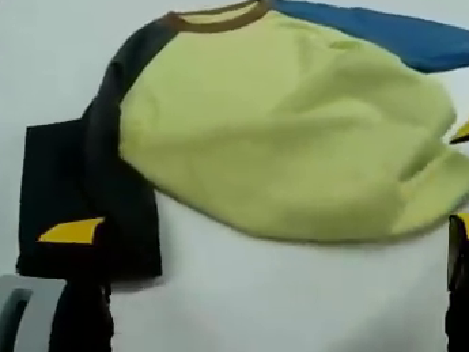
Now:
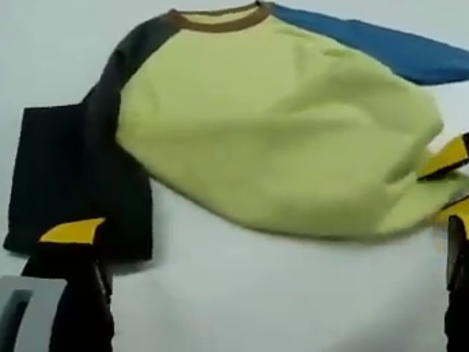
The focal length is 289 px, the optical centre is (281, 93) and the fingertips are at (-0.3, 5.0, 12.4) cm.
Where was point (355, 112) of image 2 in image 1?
[364, 108]
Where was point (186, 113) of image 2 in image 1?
[189, 119]
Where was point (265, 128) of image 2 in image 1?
[271, 130]
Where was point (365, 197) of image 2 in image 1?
[376, 198]
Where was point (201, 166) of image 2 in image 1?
[206, 174]
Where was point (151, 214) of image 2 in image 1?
[158, 227]
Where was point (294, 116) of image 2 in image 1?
[300, 115]
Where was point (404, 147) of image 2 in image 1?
[417, 141]
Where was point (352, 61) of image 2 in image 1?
[359, 53]
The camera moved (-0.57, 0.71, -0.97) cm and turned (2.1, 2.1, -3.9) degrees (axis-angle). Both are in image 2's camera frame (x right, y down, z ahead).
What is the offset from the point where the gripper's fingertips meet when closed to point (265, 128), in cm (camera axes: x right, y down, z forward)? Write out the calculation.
In image 1: (271, 130)
Lens distortion: small
Corrected for the turn = (271, 130) rotated by (-2.1, -2.1, 3.9) degrees = (257, 140)
Shift in y = 140 − 128 = 12 px
Pixels from centre = 140 − 93 = 47 px
Depth = (focal length × move down − pixels from centre × move ahead) ÷ shift = (289 × 0.71 − 47 × (-0.97)) ÷ 12 = (205.19 − (-45.59)) ÷ 12 = 250.78 ÷ 12 = 20.9 cm
Right of the camera = (x − centre x) × depth ÷ focal length = (265 − 281) × 20.9 ÷ 289 = -1.2 cm
Down from the camera = (y − centre y) × depth ÷ focal length = (128 − 93) × 20.9 ÷ 289 = 2.5 cm
From the fingertips = (right, down, depth) − fingertips = (-1.2, 2.5, 20.9) − (-0.3, 5.0, 12.4) = (-0.9, -2.5, 8.5) cm
If I closed now, would that point be between the fingertips? no
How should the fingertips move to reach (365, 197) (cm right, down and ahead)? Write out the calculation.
In image 1: (376, 198)
Lens distortion: large, but it has little effect on this depth
Corrected for the turn = (376, 198) rotated by (-2.1, -2.1, 3.9) degrees = (358, 215)
Shift in y = 215 − 197 = 18 px
Pixels from centre = 215 − 93 = 122 px
Depth = (focal length × move down − pixels from centre × move ahead) ÷ shift = (289 × 0.71 − 122 × (-0.97)) ÷ 18 = (205.19 − (-118.34)) ÷ 18 = 323.53 ÷ 18 = 18.0 cm
Right of the camera ≈ 5.6 cm
Down from the camera ≈ 7.0 cm
From the fingertips = (right, down, depth) − fingertips = (5.6, 7.0, 18.0) − (-0.3, 5.0, 12.4) = (5.9, 2.0, 5.6) cm
If I closed now, would that point be between the fingertips? no
